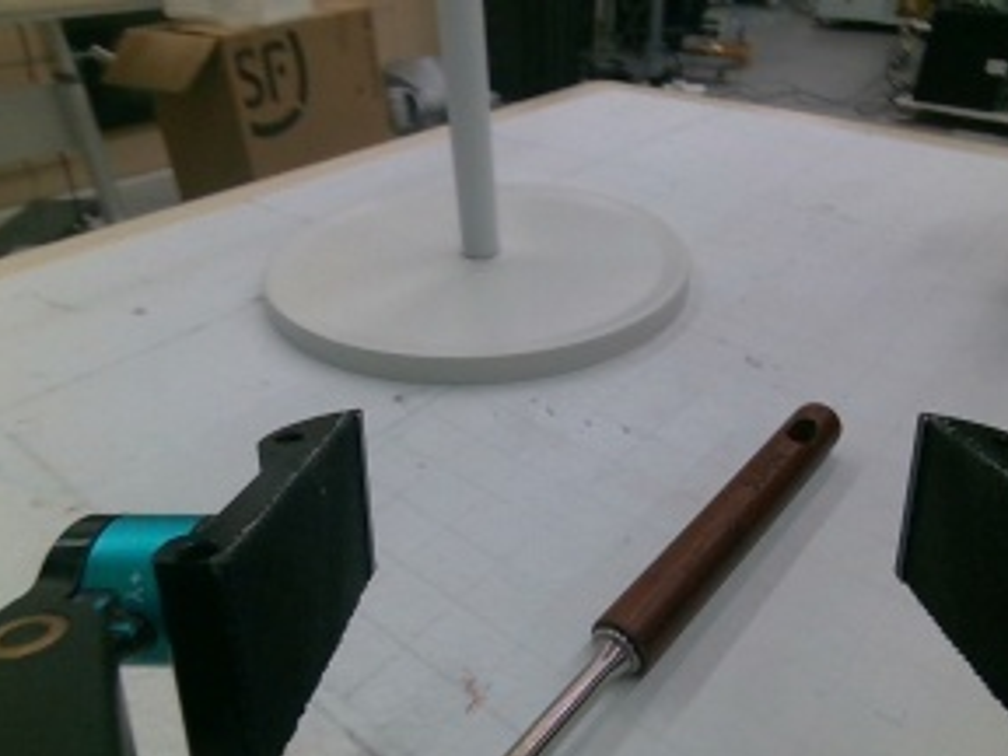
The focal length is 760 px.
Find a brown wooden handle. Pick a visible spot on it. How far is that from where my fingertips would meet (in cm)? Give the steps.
Where the fingertips would meet: at (628, 470), depth ≈ 11.4 cm
Brown wooden handle: at (673, 586), depth ≈ 20.2 cm
Forward = object depth - fingertip depth = 20.2 - 11.4 = 8.8 cm
Right of the fingertips ≈ 1.9 cm
Down from the fingertips ≈ 3.7 cm
Straight-line distance = √(forward² + right² + down²) = √(8.8² + 1.9² + 3.7²) = 9.7 cm
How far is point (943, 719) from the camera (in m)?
0.188
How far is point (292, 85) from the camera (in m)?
1.799
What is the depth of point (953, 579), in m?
0.093
